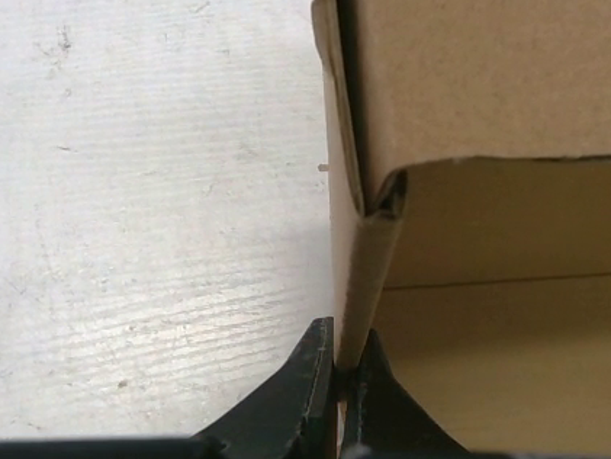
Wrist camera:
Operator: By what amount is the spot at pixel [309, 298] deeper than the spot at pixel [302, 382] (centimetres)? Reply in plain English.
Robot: 14.0 centimeters behind.
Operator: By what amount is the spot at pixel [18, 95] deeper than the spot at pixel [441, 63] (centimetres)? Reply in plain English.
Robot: 17.8 centimeters behind.
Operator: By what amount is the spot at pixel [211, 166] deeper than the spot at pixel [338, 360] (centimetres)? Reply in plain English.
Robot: 14.0 centimeters behind.
